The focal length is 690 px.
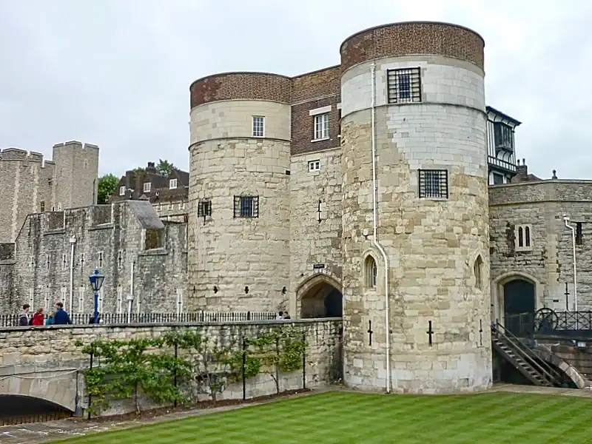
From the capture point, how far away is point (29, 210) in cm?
5390

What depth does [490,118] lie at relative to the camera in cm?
3705

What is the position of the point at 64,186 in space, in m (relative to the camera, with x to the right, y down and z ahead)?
(-18.37, -2.84, 55.00)

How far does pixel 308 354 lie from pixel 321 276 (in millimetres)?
4459

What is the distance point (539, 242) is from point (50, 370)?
54.6ft

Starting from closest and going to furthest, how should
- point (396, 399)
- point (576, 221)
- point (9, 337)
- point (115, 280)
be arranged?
point (9, 337) → point (396, 399) → point (576, 221) → point (115, 280)

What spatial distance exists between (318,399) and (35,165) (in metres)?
42.7

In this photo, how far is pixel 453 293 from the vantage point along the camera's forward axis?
19.4 meters

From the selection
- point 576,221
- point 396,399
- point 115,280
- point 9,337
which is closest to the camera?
point 9,337

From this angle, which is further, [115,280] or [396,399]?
[115,280]

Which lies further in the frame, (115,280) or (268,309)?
(115,280)

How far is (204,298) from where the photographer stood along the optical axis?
25.5 m

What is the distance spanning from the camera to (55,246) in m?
36.1

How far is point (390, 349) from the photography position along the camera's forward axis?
19.5 metres

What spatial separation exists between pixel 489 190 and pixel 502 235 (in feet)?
5.76

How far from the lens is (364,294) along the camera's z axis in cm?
2022

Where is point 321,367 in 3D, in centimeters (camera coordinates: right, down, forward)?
(79, 447, 2129)

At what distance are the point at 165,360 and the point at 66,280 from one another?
1963cm

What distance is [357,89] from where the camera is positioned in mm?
21044

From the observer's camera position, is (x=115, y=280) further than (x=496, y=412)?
Yes

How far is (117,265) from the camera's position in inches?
1225

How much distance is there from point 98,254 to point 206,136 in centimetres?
992

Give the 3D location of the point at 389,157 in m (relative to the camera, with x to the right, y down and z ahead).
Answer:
(2.73, -1.87, 20.15)
